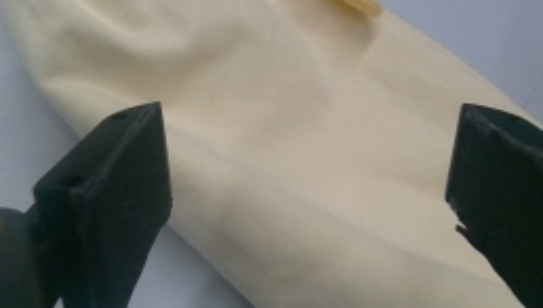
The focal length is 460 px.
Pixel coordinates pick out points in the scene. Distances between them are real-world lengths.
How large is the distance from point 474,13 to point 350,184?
0.170m

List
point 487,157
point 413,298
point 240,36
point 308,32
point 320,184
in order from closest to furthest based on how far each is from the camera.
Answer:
1. point 487,157
2. point 413,298
3. point 320,184
4. point 240,36
5. point 308,32

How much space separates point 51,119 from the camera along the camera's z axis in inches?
7.64

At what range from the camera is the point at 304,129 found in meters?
0.206

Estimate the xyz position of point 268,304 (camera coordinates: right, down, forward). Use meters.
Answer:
(-0.001, 0.055, 0.163)

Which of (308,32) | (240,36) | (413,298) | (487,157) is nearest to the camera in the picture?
(487,157)

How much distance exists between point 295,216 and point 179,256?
1.86 inches

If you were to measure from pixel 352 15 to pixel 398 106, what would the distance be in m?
0.060

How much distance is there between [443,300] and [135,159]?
0.413ft

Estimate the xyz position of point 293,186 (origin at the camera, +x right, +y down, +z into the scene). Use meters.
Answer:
(0.009, 0.013, 0.186)

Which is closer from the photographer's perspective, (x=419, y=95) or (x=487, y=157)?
(x=487, y=157)

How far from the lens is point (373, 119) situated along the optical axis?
0.218 meters

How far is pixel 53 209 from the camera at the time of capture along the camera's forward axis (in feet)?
0.241

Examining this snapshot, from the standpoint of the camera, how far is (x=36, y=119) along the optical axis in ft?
0.632

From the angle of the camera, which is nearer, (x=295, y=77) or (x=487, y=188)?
(x=487, y=188)

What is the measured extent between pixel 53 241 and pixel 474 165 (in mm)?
84

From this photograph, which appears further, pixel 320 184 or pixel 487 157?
pixel 320 184

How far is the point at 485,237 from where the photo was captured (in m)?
0.095

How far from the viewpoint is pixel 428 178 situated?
20.4cm

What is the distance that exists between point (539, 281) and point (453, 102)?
16.8 centimetres

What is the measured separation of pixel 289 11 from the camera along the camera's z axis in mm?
242

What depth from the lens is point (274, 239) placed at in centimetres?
16.3

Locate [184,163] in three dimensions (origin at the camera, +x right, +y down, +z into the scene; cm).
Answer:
(-3.2, 0.4, 17.1)
